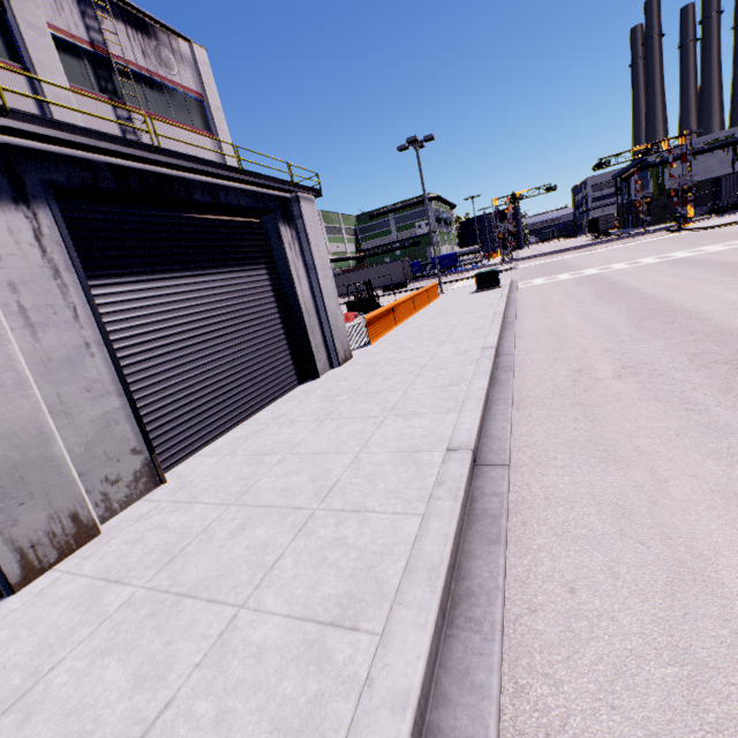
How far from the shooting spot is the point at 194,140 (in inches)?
688

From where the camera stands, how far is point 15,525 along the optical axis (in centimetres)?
393

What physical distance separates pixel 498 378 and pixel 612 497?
394cm

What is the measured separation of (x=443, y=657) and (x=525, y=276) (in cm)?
2942

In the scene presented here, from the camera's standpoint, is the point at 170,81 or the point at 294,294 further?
the point at 170,81

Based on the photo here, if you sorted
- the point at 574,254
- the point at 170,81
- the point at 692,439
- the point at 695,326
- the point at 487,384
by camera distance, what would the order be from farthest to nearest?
the point at 574,254 → the point at 170,81 → the point at 695,326 → the point at 487,384 → the point at 692,439

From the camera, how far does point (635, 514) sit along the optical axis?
337cm

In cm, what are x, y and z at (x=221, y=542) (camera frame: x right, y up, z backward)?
(-156, -185, -392)

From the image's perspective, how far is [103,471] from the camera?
4.95 m

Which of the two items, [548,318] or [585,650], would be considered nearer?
[585,650]

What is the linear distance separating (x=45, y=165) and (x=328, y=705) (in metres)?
6.55

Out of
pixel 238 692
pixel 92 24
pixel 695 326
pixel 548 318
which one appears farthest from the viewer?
pixel 92 24

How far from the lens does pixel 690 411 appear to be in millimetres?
4832

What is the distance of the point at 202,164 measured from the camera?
13.6 meters

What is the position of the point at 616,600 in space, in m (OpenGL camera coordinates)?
(1.78, -1.66, -2.65)

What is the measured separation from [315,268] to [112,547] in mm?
7827

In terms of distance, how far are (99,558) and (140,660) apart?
192 centimetres

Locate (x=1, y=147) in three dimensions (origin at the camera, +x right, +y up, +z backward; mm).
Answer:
(-4327, 2615, -4348)

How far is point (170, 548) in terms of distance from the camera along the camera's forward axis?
4035 mm

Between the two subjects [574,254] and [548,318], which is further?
[574,254]

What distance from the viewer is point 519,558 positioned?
3.19 meters

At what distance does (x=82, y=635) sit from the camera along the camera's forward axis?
3.11m

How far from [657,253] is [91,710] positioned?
3013cm
